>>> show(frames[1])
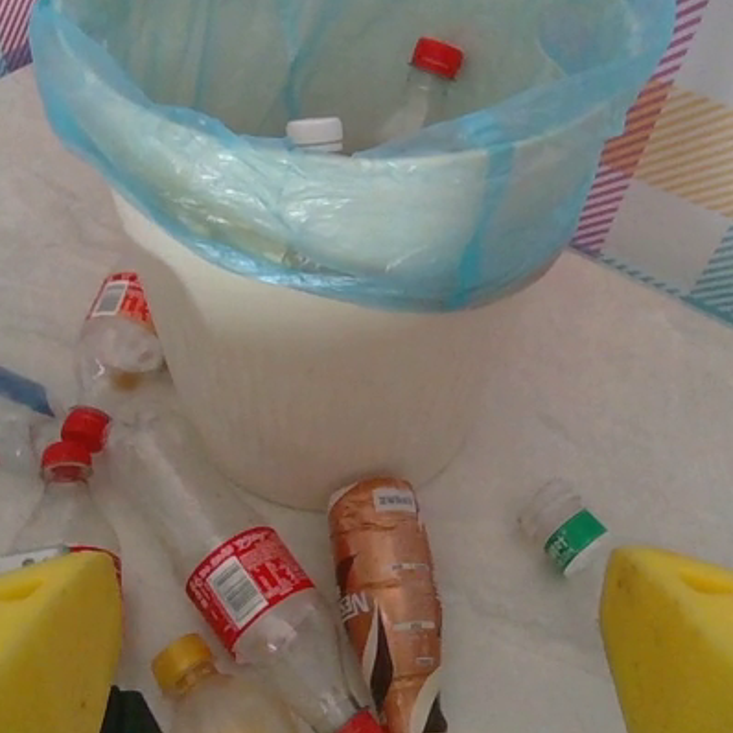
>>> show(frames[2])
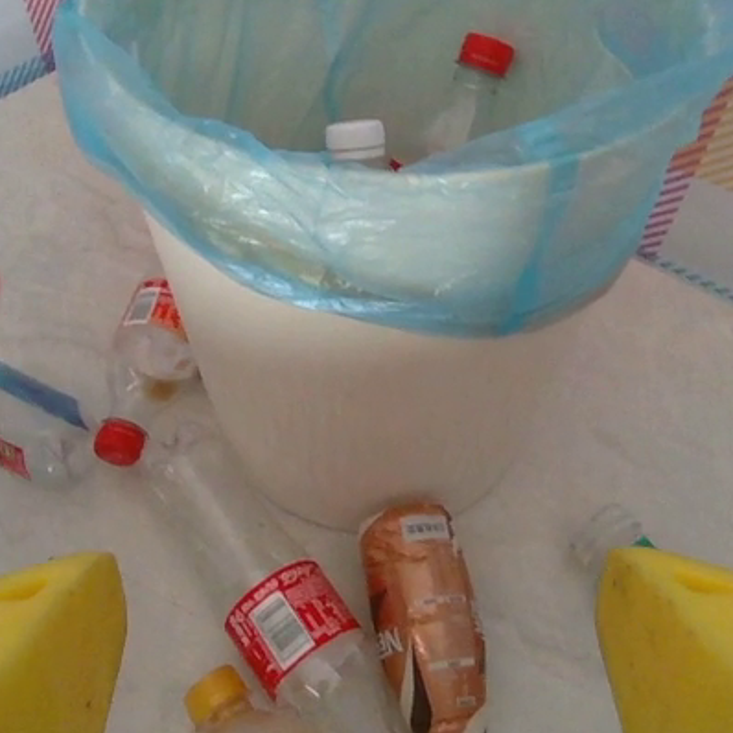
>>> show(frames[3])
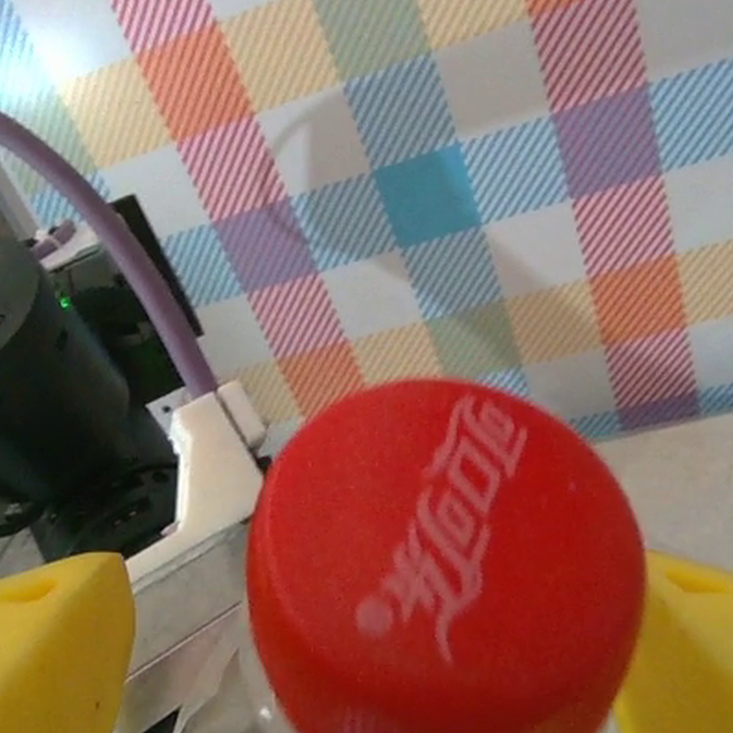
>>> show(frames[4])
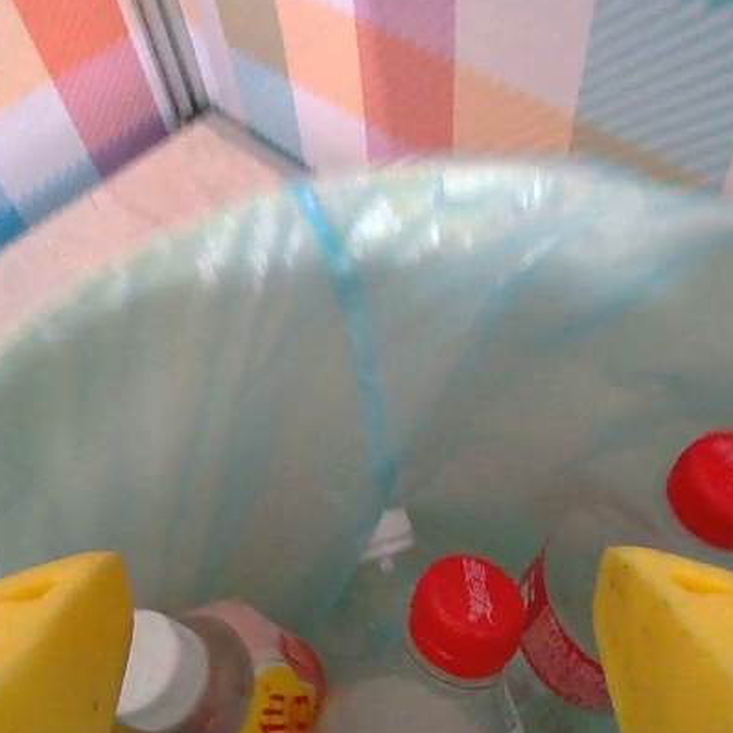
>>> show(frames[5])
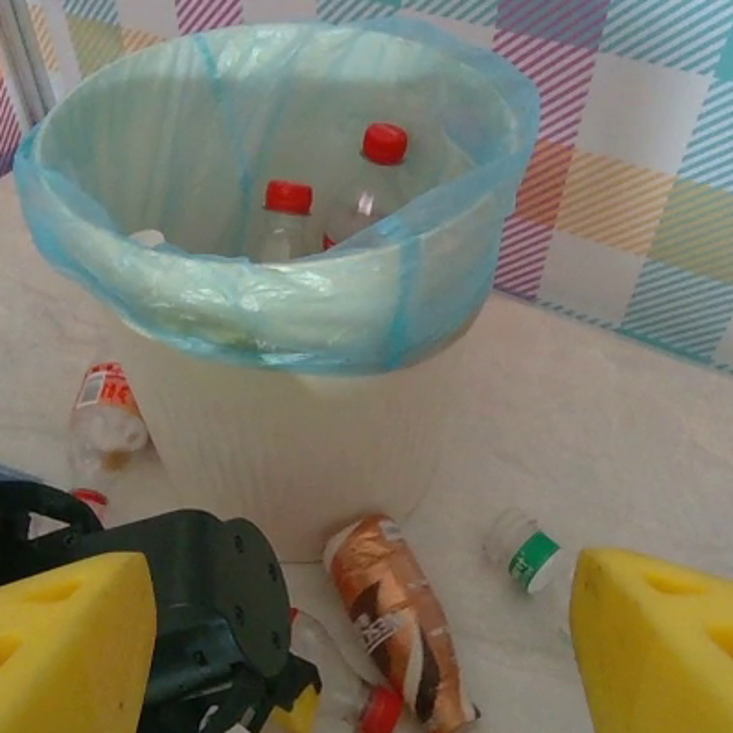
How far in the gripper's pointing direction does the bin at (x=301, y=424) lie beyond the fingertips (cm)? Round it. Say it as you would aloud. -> twenty-six centimetres
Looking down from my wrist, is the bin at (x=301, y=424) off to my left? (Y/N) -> Y
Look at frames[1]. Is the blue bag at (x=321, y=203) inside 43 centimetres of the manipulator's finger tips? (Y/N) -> Y
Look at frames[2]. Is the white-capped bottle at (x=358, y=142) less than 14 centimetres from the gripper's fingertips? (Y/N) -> N
